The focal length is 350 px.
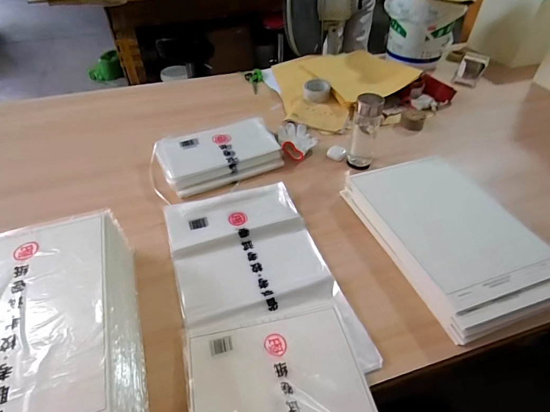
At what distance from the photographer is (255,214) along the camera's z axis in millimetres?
789

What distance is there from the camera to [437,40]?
4.161 ft

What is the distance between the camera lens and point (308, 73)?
123.5cm

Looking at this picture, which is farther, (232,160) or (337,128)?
(337,128)

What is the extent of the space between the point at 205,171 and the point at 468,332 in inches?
25.16

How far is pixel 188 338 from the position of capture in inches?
22.55

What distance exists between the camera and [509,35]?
129.4cm

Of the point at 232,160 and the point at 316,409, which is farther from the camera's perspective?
the point at 232,160

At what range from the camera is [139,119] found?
3.654 ft

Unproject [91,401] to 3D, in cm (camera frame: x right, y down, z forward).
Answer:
(-21.4, 22.8, 40.5)

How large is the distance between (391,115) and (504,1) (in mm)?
733

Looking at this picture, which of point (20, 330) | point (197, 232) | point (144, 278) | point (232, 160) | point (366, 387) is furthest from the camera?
point (232, 160)

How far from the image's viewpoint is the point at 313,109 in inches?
43.94

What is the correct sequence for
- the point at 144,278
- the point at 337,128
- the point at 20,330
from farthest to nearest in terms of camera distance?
the point at 337,128 > the point at 144,278 > the point at 20,330

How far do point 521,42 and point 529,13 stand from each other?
0.301 ft

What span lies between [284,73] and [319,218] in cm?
70.2

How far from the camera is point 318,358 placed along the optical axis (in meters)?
0.555

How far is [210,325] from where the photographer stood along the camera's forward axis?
0.595 meters

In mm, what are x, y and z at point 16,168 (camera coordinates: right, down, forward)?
(-722, -105, 968)

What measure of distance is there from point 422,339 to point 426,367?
0.045 metres

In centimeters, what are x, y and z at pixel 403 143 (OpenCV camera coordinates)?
(39.5, -19.4, 107.3)

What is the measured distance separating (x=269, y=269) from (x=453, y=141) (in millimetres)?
695

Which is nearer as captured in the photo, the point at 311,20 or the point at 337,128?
the point at 337,128
